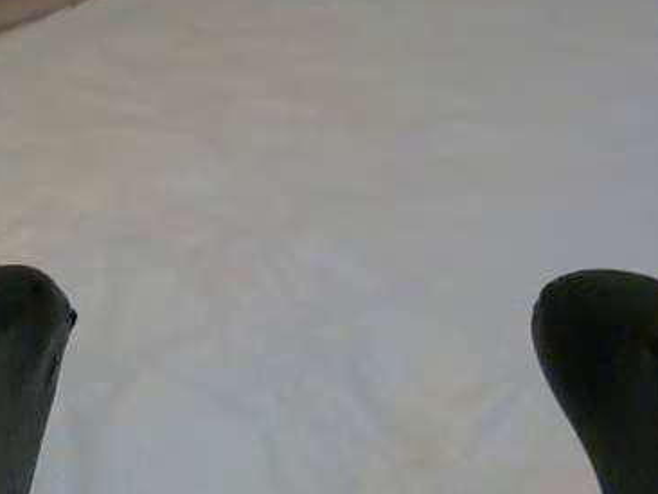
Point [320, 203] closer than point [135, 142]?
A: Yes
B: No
A
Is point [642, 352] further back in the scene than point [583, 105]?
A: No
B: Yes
A
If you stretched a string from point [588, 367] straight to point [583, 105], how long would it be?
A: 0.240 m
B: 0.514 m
B
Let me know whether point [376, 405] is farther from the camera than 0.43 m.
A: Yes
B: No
B
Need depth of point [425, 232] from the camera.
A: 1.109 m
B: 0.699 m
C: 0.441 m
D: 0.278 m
C
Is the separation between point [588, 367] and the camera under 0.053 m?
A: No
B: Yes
A
